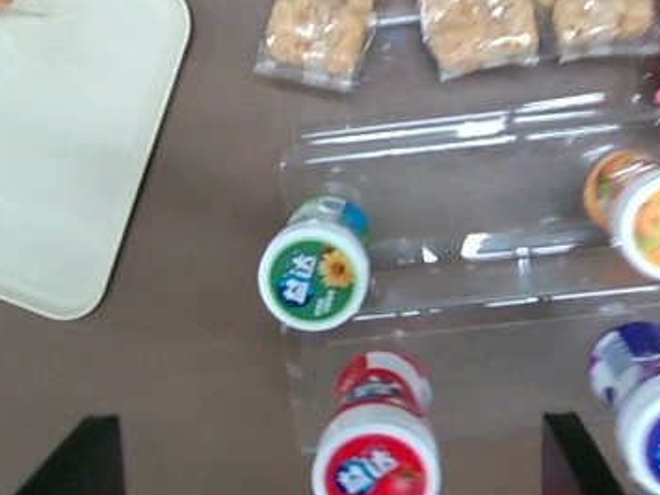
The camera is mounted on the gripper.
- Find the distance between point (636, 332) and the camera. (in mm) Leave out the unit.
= 367
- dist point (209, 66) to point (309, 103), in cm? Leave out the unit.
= 7.7
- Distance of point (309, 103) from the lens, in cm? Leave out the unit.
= 51.2
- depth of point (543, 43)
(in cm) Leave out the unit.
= 45.1
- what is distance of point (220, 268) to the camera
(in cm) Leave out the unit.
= 55.2
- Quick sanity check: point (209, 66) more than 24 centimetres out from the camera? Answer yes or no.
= yes
